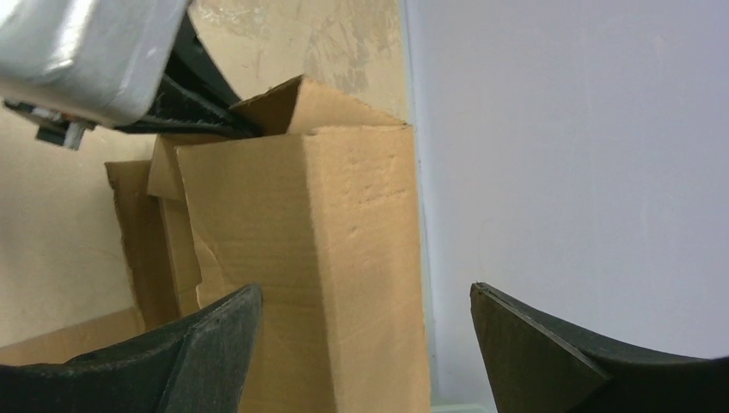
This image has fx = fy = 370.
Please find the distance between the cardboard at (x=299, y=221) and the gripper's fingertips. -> 3 cm
